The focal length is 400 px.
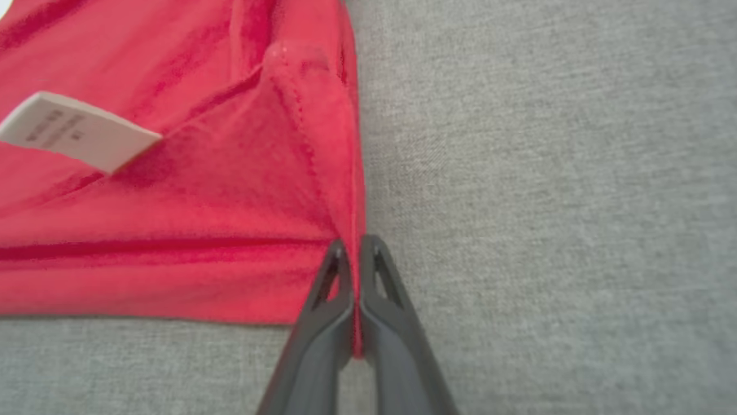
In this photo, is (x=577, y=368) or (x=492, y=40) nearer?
(x=577, y=368)

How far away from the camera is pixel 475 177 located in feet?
0.394

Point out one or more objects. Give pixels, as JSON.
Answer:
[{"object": "label", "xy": [75, 130]}]

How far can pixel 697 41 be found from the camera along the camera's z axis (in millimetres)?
125

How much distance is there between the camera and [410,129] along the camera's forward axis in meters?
0.134

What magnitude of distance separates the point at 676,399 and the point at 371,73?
0.127 metres

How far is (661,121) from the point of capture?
11.5 cm

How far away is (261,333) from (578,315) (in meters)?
0.084

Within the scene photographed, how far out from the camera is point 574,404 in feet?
0.296

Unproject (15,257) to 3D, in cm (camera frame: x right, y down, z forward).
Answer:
(-14.1, 2.0, 14.8)

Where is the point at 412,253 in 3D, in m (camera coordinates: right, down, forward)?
(0.012, 0.013, 0.114)

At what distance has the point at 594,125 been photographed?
120 mm

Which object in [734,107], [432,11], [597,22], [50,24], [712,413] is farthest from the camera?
[50,24]

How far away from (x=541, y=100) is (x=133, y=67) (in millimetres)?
178

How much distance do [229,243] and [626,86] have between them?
5.11 inches

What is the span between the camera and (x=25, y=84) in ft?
0.678

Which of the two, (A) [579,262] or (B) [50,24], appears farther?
(B) [50,24]

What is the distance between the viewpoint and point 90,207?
0.468 ft
